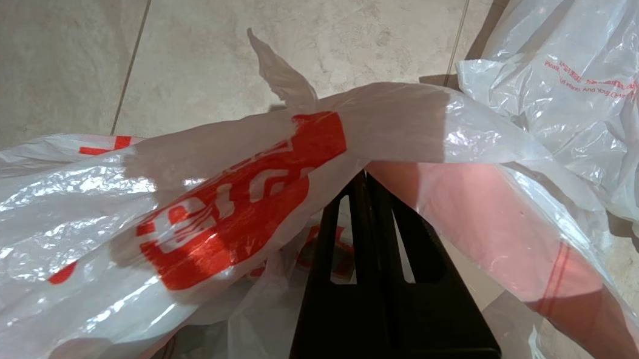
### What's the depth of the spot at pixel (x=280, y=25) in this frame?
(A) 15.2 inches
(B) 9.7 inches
A

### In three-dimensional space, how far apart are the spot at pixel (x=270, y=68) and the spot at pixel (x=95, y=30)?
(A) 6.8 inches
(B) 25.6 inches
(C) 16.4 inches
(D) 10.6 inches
A

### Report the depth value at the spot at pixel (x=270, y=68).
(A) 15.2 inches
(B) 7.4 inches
A

